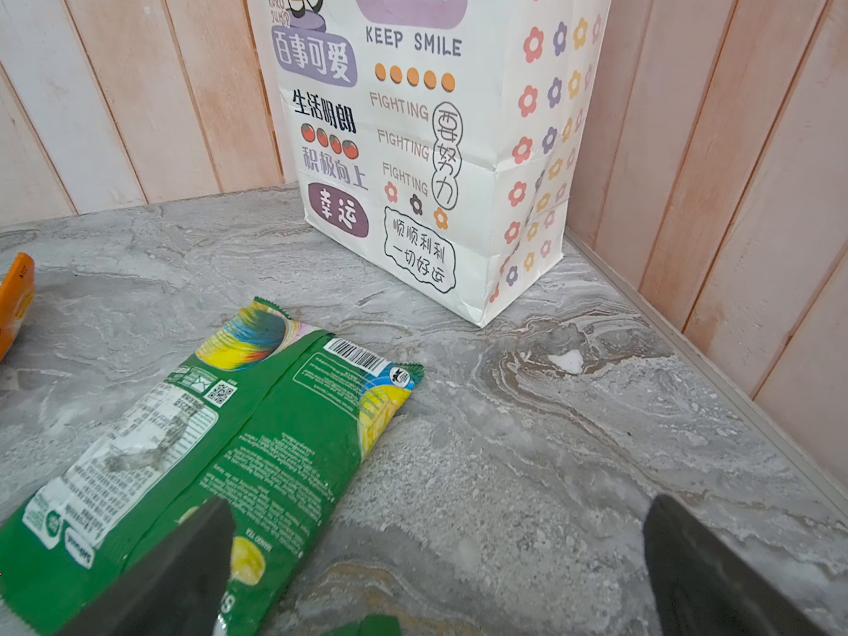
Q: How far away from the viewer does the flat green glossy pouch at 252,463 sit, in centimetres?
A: 19.4 centimetres.
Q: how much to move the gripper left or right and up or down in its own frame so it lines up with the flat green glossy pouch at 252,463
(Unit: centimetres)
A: 8.7 centimetres left, 6.9 centimetres down.
